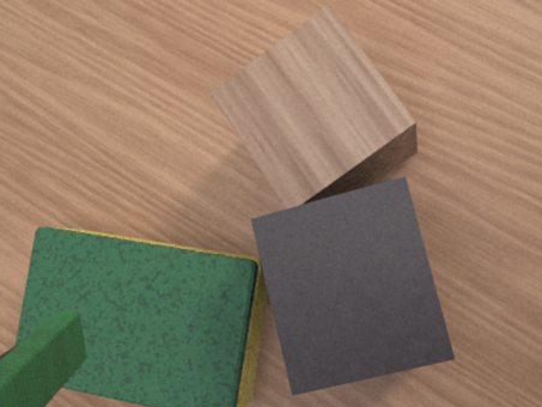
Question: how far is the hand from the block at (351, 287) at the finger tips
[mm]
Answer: About 44 millimeters.

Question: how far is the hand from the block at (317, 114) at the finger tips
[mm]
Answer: About 82 millimeters.

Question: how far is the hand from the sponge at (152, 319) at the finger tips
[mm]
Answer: About 113 millimeters.

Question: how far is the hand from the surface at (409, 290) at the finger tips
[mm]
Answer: About 45 millimeters.

